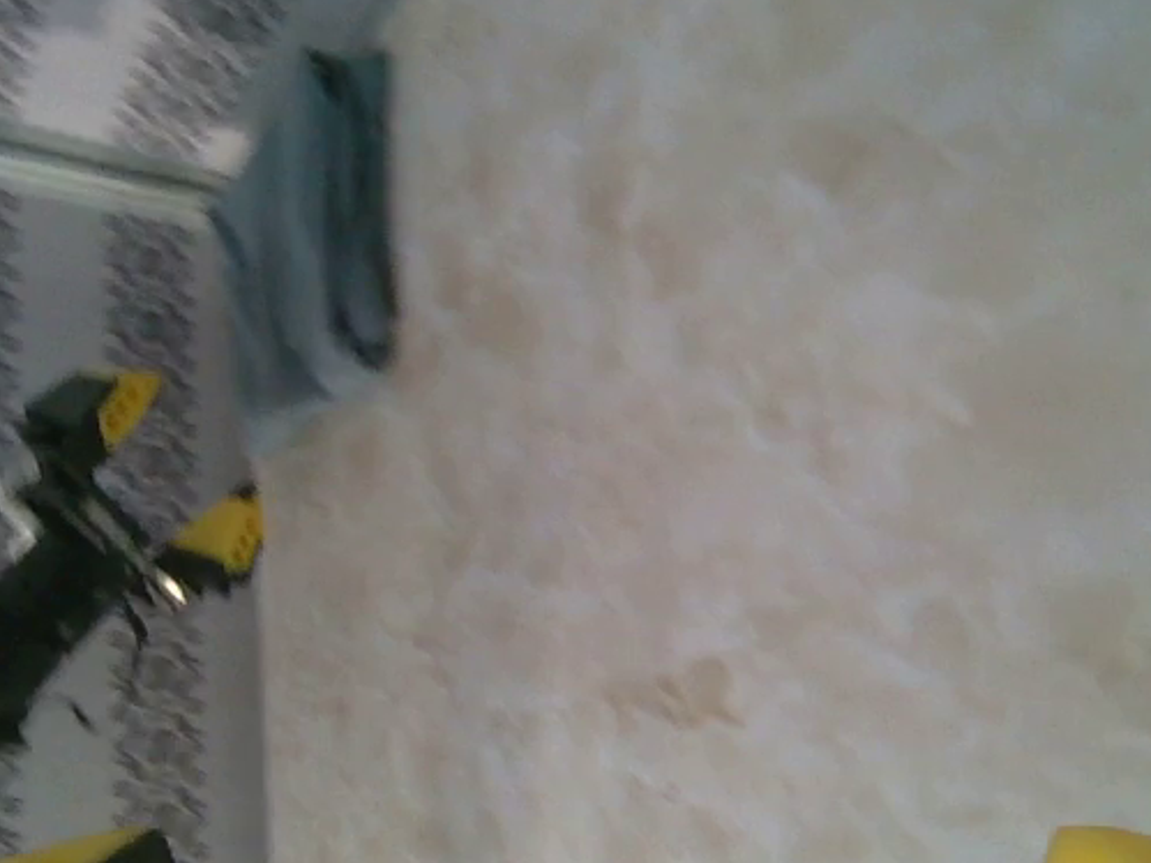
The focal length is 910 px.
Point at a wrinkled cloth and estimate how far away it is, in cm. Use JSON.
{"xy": [305, 215], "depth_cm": 55.3}
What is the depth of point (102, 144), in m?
0.74
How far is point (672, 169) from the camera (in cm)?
36.0
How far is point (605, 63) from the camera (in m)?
0.39
